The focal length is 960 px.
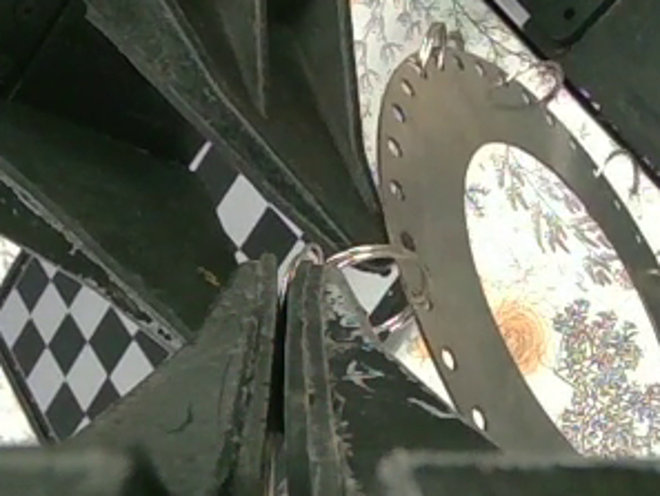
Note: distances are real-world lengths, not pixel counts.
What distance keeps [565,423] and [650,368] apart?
0.051m

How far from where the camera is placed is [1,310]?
776 mm

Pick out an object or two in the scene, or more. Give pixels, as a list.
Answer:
- keyring (376, 254)

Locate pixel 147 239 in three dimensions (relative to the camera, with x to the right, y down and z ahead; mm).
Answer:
(-38, -2, 199)

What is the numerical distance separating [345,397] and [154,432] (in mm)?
19

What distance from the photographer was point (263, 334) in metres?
0.111

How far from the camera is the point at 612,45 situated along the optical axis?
0.489m

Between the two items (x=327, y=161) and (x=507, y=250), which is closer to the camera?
(x=327, y=161)

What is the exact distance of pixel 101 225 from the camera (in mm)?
191

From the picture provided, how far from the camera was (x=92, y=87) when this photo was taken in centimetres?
21.6

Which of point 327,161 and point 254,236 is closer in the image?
point 327,161

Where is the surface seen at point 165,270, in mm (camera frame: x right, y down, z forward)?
(-33, 4, 194)

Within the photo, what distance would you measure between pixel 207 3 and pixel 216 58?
2.4cm

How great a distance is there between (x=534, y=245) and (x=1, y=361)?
0.458m

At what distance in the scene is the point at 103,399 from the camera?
67.7 centimetres

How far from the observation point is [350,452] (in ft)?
0.256

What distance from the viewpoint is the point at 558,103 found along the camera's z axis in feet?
1.665

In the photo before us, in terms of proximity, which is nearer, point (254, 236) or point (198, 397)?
point (198, 397)
